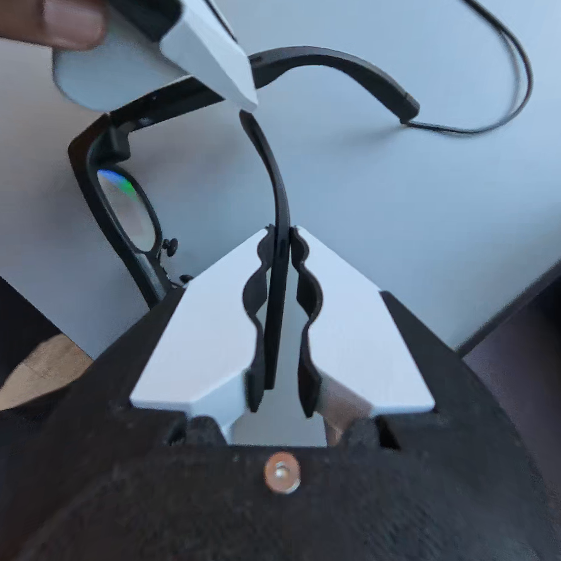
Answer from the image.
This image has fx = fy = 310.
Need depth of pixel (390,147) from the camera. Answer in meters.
It's about 0.194 meters away.
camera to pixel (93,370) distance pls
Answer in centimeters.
Close to 7.2 centimeters.
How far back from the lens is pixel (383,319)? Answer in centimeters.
I'd estimate 8.5 centimeters.
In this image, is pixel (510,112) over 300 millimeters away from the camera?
no
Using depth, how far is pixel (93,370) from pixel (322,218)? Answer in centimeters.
I'd say 15.3 centimeters.
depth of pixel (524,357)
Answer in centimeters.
Around 20.2 centimeters.
